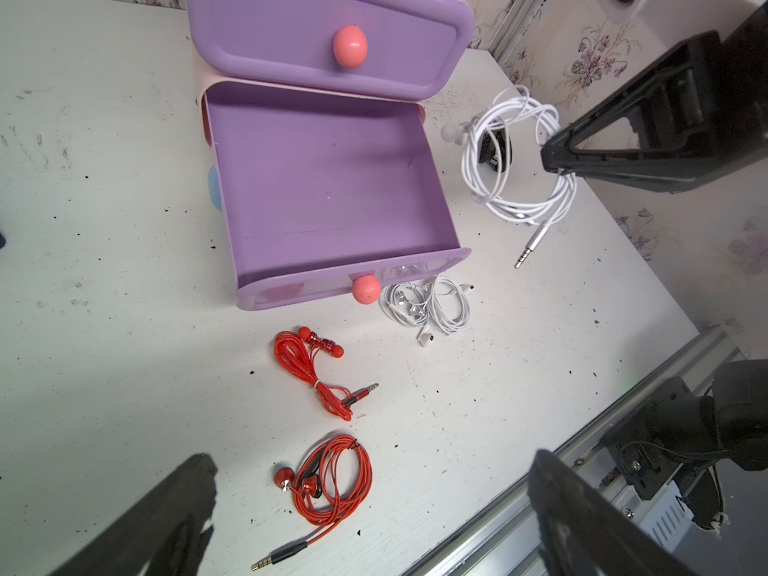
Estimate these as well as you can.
In gripper coordinates, the offset from the fingertips to the purple drawer at pixel (267, 41) is 0.069 metres to the left, 0.126 metres up and 0.197 metres forward.
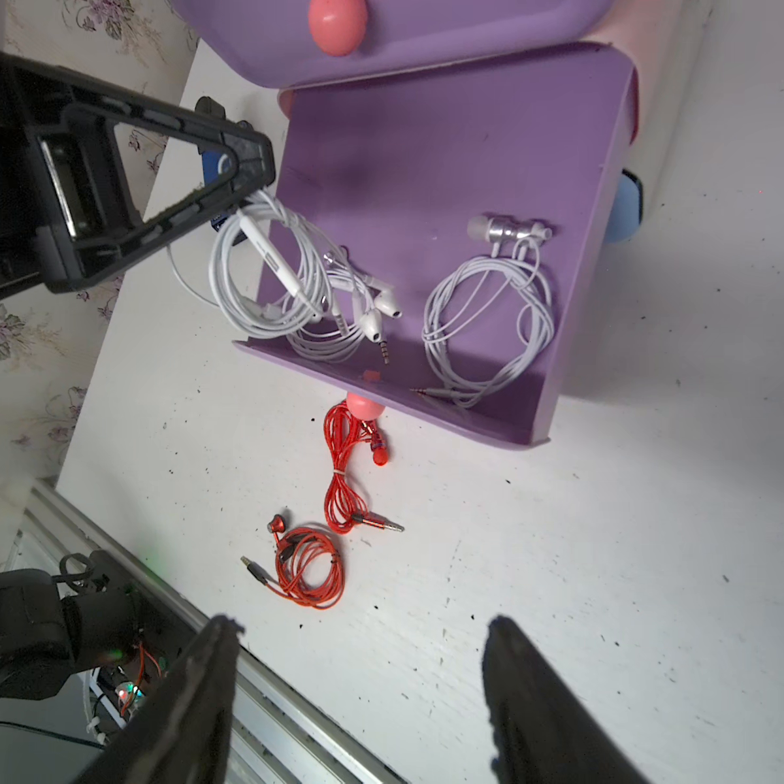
In gripper coordinates, the offset from the fingertips to the purple drawer at pixel (410, 153) is 0.035 metres to the right, 0.088 metres up and 0.242 metres forward.
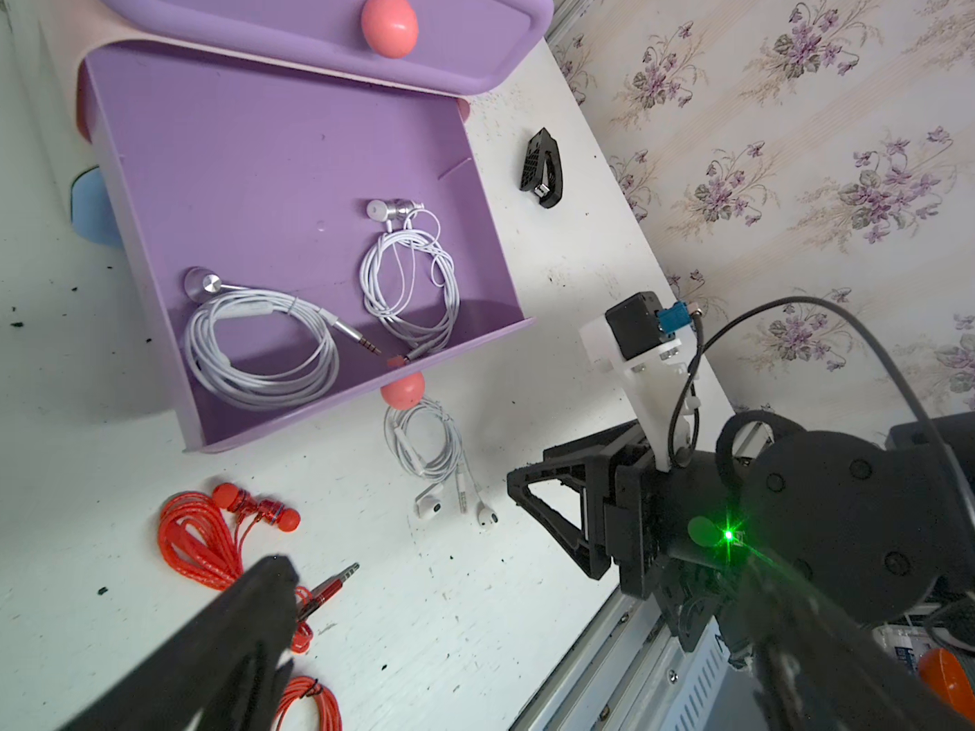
In gripper coordinates, the offset from the fingertips to the pink knob at pixel (387, 11) is 0.053 metres to the left, 0.104 metres up and 0.157 metres forward.
